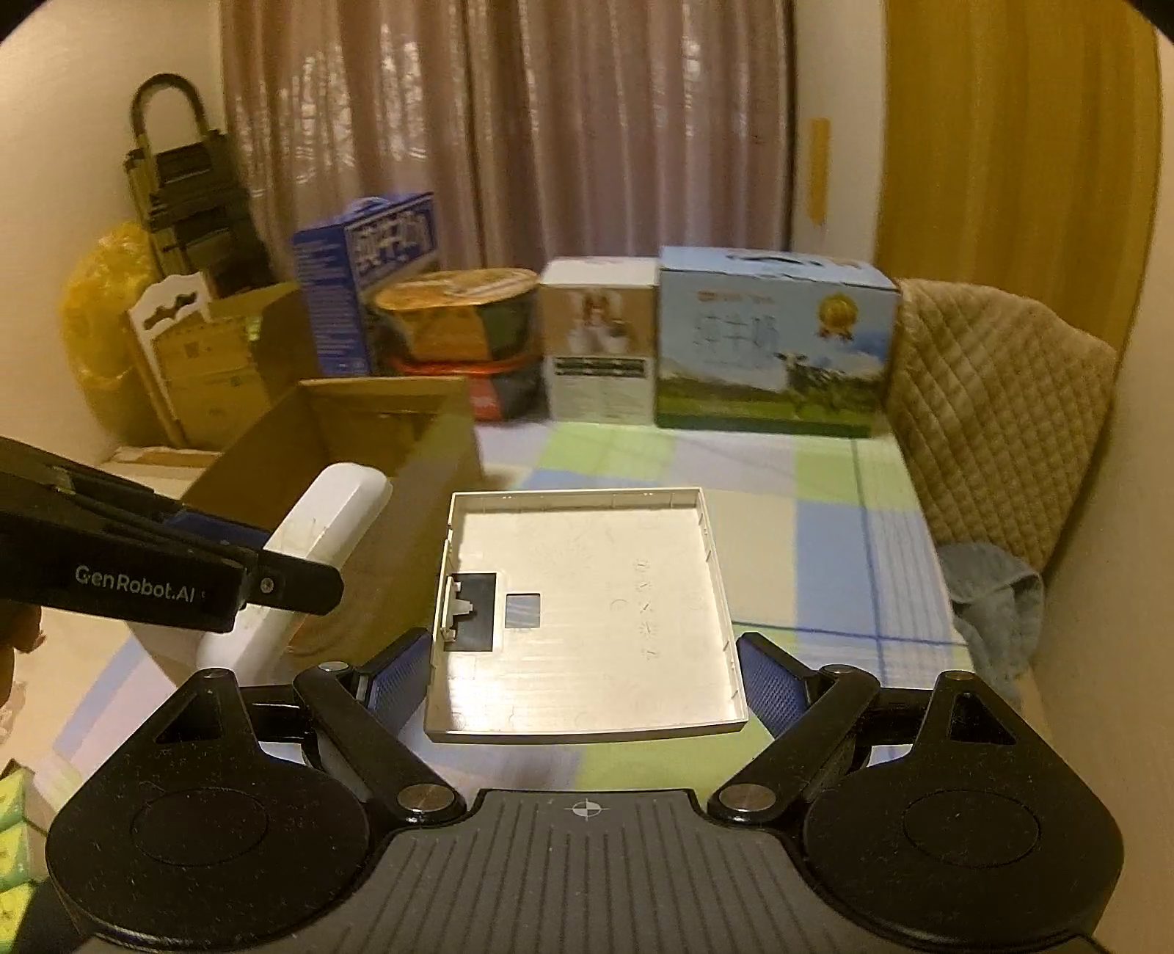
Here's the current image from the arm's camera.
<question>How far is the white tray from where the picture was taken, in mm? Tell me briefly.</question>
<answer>It's 142 mm away.</answer>
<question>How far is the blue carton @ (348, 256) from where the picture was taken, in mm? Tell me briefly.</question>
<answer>It's 562 mm away.</answer>
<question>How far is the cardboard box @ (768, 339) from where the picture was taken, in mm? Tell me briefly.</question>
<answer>It's 568 mm away.</answer>
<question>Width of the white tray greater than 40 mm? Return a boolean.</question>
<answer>True</answer>
